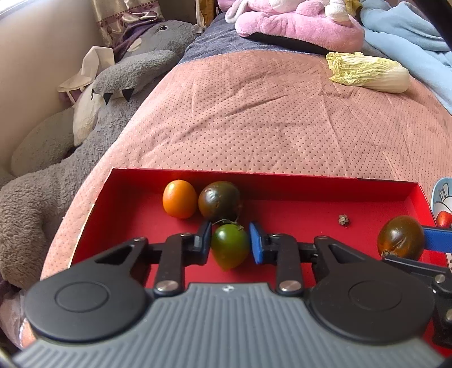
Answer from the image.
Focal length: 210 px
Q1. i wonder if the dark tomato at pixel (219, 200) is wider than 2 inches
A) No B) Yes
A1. A) No

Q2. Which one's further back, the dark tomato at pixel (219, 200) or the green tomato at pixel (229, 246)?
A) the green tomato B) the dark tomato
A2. B) the dark tomato

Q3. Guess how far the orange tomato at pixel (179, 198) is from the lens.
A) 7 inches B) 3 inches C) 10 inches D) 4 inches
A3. A) 7 inches

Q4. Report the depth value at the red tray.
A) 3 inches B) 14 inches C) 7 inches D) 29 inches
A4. C) 7 inches

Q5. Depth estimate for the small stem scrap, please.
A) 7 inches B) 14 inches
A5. A) 7 inches

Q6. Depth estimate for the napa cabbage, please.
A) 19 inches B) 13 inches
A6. B) 13 inches

